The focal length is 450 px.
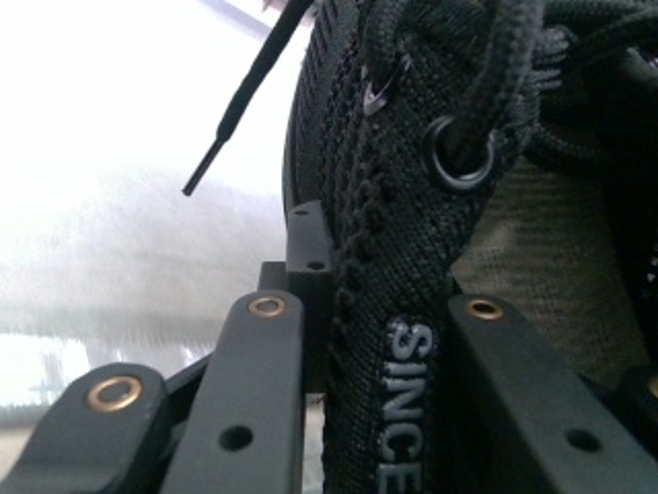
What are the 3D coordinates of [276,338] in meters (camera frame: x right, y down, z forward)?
(-0.008, 0.015, 0.071)

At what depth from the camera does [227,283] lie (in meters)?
0.434

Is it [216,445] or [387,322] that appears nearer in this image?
[216,445]

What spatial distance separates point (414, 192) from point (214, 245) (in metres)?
0.404

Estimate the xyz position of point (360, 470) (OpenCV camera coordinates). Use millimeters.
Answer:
(5, 37, 73)

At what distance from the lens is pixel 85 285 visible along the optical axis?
33.7 centimetres

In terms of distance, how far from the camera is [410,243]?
0.072 meters

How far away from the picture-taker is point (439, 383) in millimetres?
75

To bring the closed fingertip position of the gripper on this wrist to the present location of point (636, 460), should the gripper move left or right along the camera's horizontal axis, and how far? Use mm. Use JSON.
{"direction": "right", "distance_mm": 26}

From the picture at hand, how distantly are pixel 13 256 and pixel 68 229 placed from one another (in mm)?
49

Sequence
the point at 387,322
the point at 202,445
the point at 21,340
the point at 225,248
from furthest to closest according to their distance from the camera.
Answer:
the point at 225,248, the point at 21,340, the point at 387,322, the point at 202,445

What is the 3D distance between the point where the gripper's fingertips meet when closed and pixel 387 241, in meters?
0.039

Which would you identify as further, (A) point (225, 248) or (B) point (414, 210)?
(A) point (225, 248)

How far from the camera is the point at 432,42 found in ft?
0.224

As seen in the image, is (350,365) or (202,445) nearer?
(202,445)

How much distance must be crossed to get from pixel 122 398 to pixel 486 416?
0.167 ft

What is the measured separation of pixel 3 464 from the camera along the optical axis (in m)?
0.243

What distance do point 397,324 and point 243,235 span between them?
0.432m

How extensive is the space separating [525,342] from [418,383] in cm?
1.8

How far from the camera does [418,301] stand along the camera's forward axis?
7.3 centimetres

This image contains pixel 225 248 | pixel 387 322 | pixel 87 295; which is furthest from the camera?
pixel 225 248

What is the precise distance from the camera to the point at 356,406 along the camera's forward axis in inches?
2.91

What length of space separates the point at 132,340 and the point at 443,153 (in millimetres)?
325

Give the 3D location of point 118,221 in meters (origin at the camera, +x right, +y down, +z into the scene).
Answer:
(-0.188, -0.023, 0.394)

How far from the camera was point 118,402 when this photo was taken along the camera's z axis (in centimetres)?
5.9

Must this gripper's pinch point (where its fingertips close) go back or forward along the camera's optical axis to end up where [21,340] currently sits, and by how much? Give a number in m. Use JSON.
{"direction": "forward", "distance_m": 0.175}

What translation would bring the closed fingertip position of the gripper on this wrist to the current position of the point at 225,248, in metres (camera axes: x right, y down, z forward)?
(-0.115, -0.001, 0.349)
